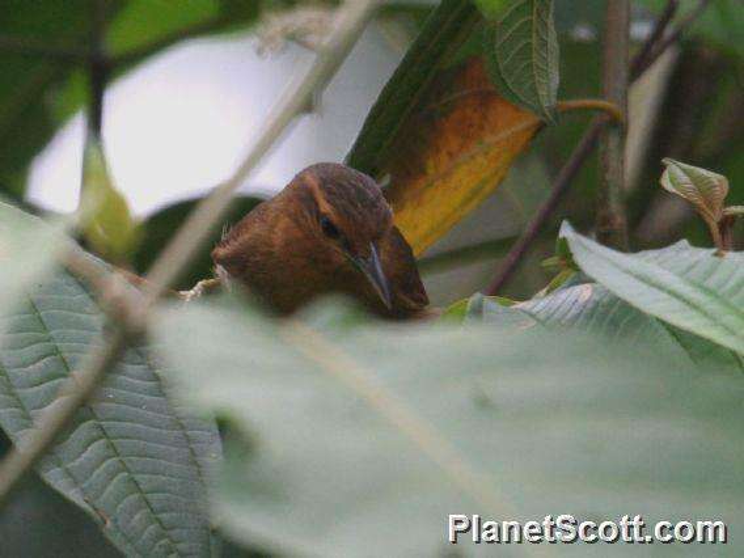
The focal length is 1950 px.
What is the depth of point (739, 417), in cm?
27.9
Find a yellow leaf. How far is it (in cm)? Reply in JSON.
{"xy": [455, 152], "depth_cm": 45.9}
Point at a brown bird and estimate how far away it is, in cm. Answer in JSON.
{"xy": [322, 246], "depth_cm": 54.8}
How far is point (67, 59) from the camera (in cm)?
56.0
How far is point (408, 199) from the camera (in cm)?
47.0
